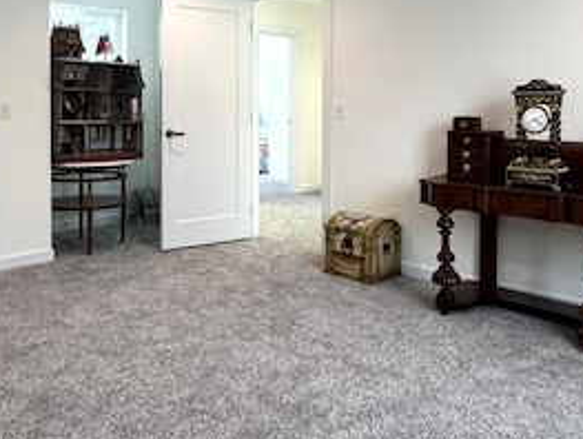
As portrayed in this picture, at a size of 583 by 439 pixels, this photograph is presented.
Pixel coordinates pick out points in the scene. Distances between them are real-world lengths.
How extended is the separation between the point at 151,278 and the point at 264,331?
119 cm

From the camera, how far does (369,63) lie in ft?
14.2

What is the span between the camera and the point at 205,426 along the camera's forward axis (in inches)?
91.9

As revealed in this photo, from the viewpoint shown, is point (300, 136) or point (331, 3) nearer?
point (331, 3)

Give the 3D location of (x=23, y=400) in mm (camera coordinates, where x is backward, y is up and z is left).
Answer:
(-2481, -683, 1059)

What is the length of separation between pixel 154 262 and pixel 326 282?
1.29m

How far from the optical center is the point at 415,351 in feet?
10.1

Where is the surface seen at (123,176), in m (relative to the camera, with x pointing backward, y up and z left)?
(-4.92, 0.38, 1.39)

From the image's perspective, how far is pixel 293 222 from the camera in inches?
240

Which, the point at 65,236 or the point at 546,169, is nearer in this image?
the point at 546,169

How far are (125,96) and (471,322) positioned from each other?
359 centimetres

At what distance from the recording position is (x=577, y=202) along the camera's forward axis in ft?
9.89

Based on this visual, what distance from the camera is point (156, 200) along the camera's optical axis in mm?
6098

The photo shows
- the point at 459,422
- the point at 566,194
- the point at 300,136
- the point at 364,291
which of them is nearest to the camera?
the point at 459,422

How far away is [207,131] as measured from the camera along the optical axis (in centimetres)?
493

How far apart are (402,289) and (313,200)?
3.45 m

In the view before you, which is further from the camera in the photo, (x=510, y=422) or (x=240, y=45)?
(x=240, y=45)

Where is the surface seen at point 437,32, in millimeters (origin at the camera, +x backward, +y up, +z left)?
(-3927, 1263, -968)

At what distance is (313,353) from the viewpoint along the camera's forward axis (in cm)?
300

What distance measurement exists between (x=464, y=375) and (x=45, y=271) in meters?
2.86

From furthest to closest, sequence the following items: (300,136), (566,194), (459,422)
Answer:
(300,136) > (566,194) > (459,422)

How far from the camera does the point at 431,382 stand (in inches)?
108

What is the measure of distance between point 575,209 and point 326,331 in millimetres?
1363
